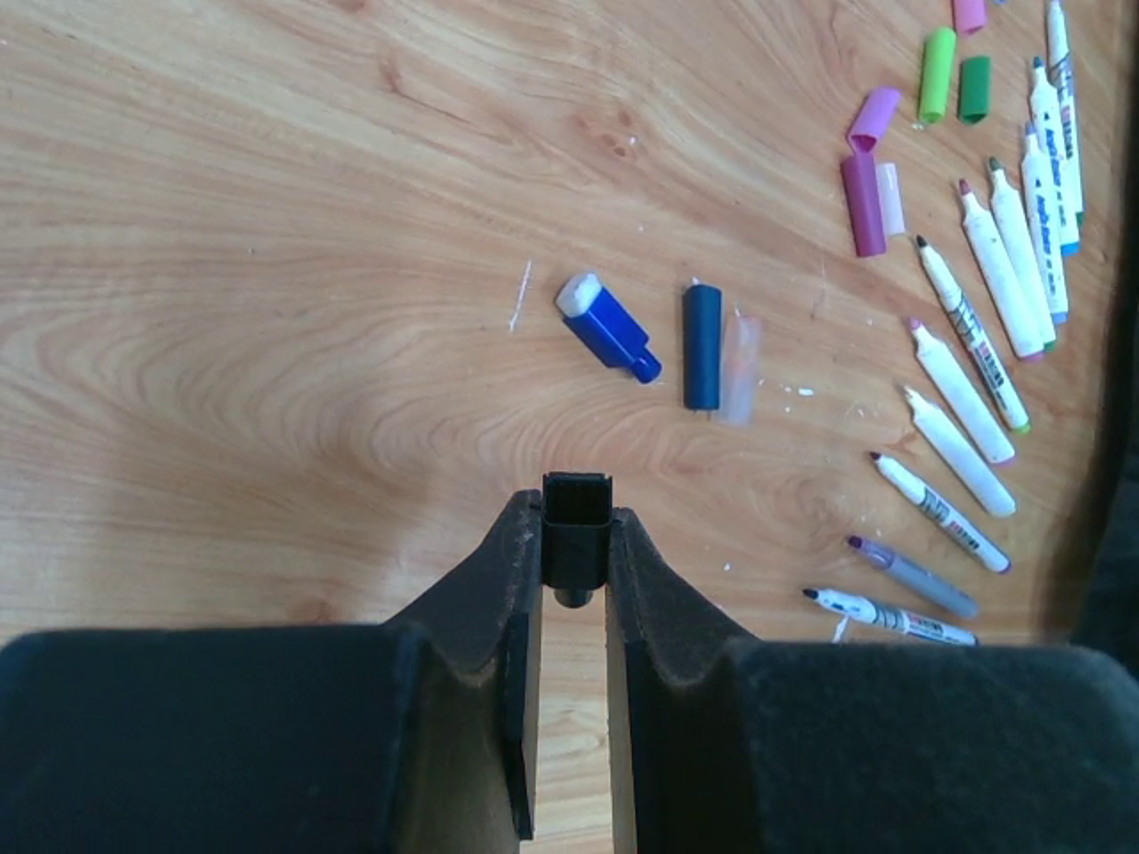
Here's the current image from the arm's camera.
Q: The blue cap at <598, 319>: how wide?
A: 1.5 cm
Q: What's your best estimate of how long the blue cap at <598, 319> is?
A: 4.1 cm
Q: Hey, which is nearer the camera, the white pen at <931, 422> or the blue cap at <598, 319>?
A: the blue cap
